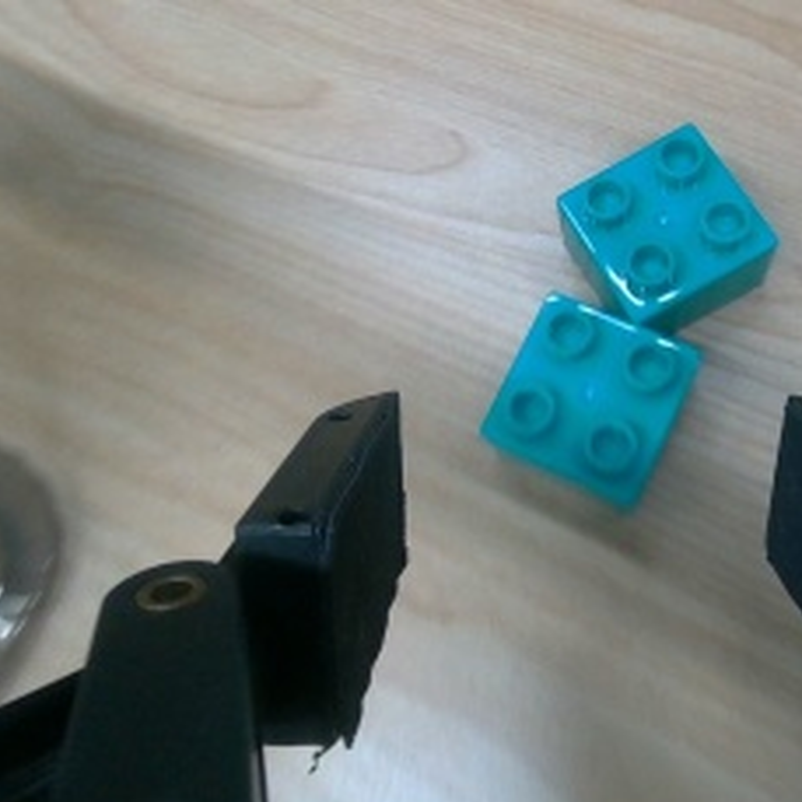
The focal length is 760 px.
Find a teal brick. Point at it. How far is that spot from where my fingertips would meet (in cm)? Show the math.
Where the fingertips would meet: pixel (573, 463), depth: about 11.2 cm
Teal brick: pixel (593, 390), depth: about 14.1 cm
Ahead = object depth - fingertip depth = 14.1 - 11.2 = 2.9 cm
Right of the fingertips: about 0.6 cm
Down from the fingertips: about -1.2 cm
Straight-line distance = sqrt(ahead^2 + right^2 + down^2) = sqrt(2.9^2 + 0.6^2 + (-1.2)^2) = 3.2 cm
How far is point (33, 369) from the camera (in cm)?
18.4
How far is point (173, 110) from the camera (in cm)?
19.6
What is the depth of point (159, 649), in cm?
6.1
